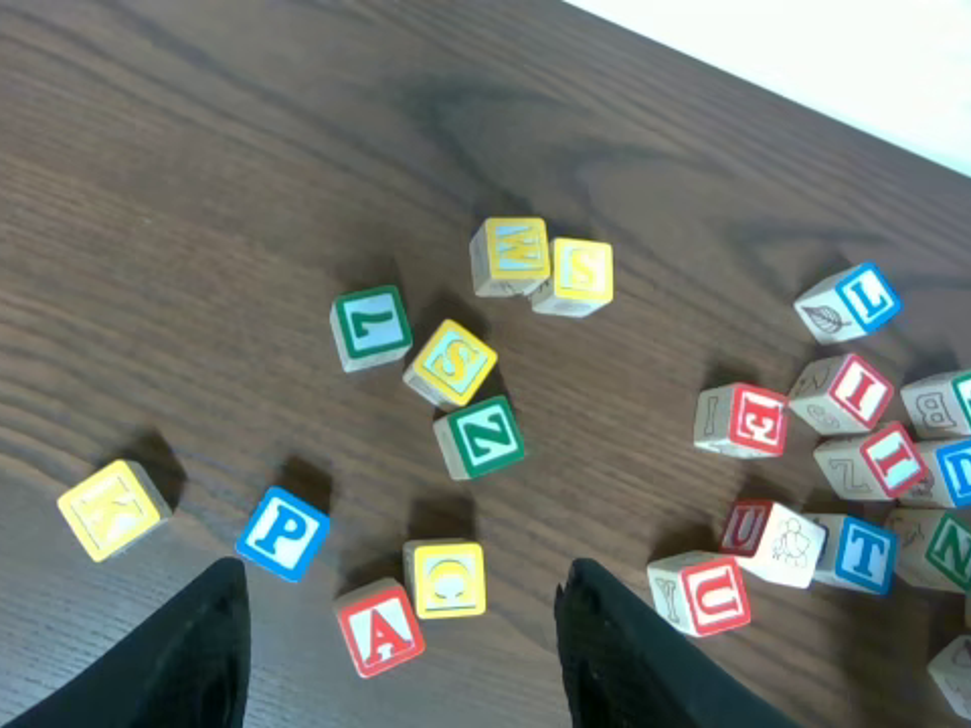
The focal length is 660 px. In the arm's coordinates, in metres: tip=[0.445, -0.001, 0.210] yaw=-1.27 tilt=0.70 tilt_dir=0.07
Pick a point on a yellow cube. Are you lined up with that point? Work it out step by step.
Yellow cube: pixel (450, 367)
Spot straight below the gripper: (314, 541)
Error right in the image ≈ 0.058 m
Error up in the image ≈ 0.076 m
Image right, in the arm's axes = (cos(yaw), sin(yaw)) = (cos(-1.27), sin(-1.27)) = (0.296, -0.955)
Image up, in the arm's axes = (-sin(yaw), cos(yaw)) = (0.955, 0.296)
Move = error right · image right + error up · image up = 0.058 · (0.296, -0.955) + 0.076 · (0.955, 0.296) = (0.090, -0.033) m
Goal = tip + move = (0.445, -0.001) + (0.090, -0.033) = (0.535, -0.034) m
Distance to move = √(0.090² + (-0.033)²) = 0.096 m
Lined up (within 0.02 m)? 0.096 ≥ 0.02, so no
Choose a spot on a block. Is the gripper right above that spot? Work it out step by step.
Block: pixel (850, 304)
Spot straight below the gripper: (314, 541)
Error right in the image ≈ 0.271 m
Error up in the image ≈ 0.119 m
Image right, in the arm's axes = (cos(yaw), sin(yaw)) = (cos(-1.27), sin(-1.27)) = (0.296, -0.955)
Image up, in the arm's axes = (-sin(yaw), cos(yaw)) = (0.955, 0.296)
Move = error right · image right + error up · image up = 0.271 · (0.296, -0.955) + 0.119 · (0.955, 0.296) = (0.194, -0.224) m
Goal = tip + move = (0.445, -0.001) + (0.194, -0.224) = (0.639, -0.225) m
Distance to move = √(0.194² + (-0.224)²) = 0.296 m
Lined up (within 0.02 m)? 0.296 ≥ 0.02, so no
